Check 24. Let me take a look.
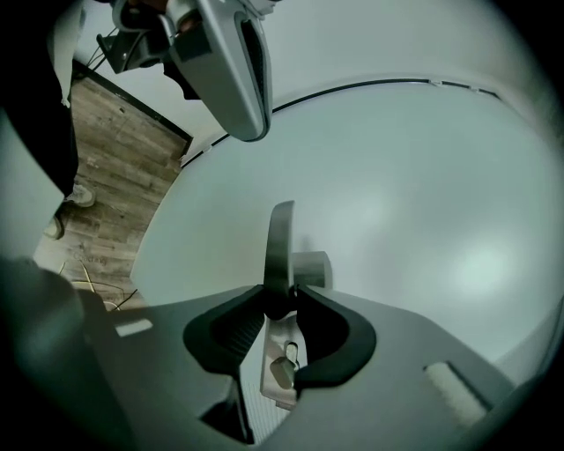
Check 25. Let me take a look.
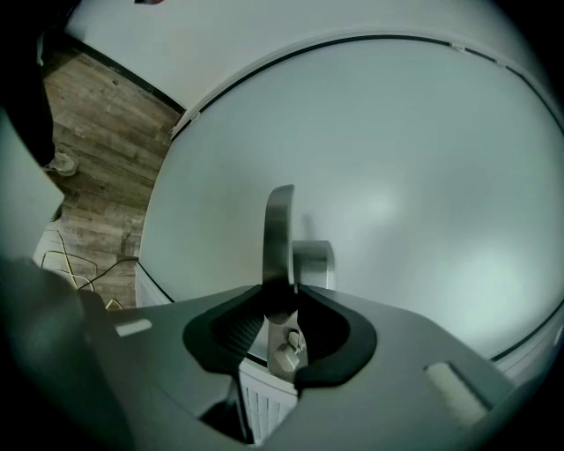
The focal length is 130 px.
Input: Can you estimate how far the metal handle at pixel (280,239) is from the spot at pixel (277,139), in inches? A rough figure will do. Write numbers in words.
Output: eight inches
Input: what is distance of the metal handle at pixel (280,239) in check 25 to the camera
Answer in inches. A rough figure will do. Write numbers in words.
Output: three inches
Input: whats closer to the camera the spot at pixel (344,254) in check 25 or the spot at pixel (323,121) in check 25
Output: the spot at pixel (344,254) in check 25
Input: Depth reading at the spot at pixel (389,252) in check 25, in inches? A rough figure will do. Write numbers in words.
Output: five inches
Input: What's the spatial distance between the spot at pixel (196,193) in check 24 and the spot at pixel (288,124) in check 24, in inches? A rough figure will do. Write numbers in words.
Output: twenty-one inches
